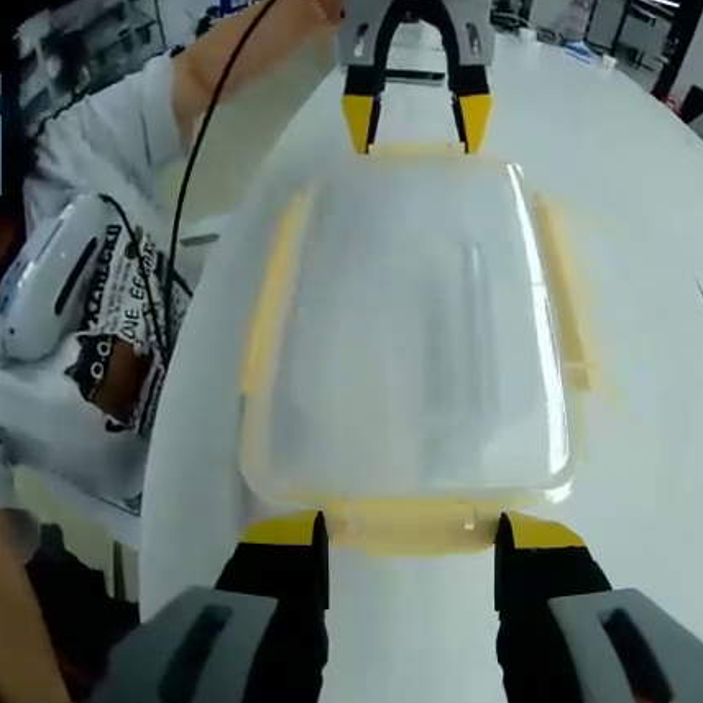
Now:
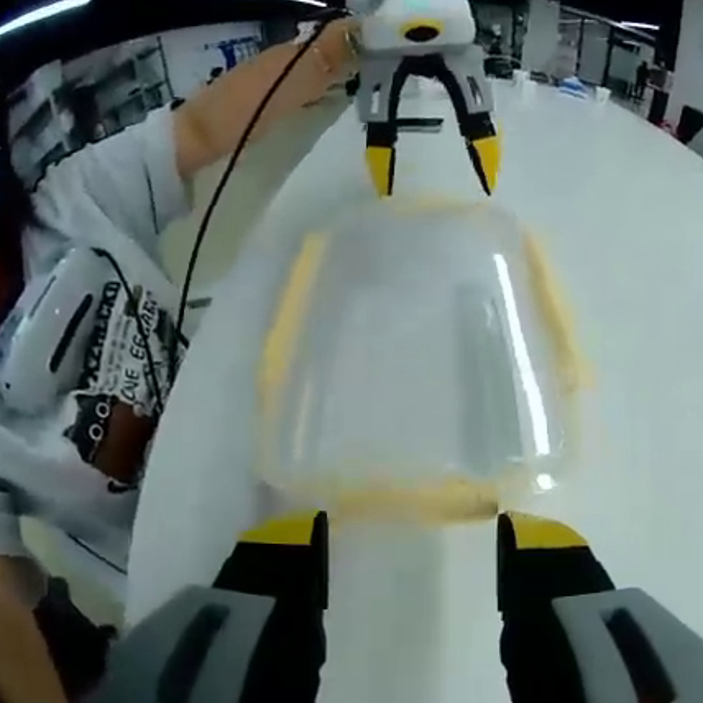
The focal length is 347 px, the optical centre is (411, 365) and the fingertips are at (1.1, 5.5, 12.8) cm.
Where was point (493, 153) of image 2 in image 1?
[482, 113]
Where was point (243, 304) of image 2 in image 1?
[232, 265]
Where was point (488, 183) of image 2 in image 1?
[470, 144]
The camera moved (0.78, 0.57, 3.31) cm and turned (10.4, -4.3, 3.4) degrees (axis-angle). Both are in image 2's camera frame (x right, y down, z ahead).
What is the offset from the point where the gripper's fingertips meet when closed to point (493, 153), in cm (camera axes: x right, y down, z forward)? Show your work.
Same point in image 1: (482, 113)
Lens distortion: too large to triangulate
Depth by eye ~ 22.5 cm
Right of the camera ~ 6.3 cm
Down from the camera ~ -16.3 cm
From the fingertips = (right, down, depth) - fingertips = (6.3, -16.3, 22.5) - (1.1, 5.5, 12.8) = (5.2, -21.8, 9.7) cm
Would closing now pinch that exact spot? no
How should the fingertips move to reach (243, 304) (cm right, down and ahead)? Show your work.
Same point in image 1: (232, 265)
Lens distortion: too large to triangulate
Depth by eye ~ 29.3 cm
Right of the camera ~ -15.7 cm
Down from the camera ~ -5.7 cm
From the fingertips = (right, down, depth) - fingertips = (-15.7, -5.7, 29.3) - (1.1, 5.5, 12.8) = (-16.8, -11.2, 16.5) cm
Would closing now pinch that exact spot? no
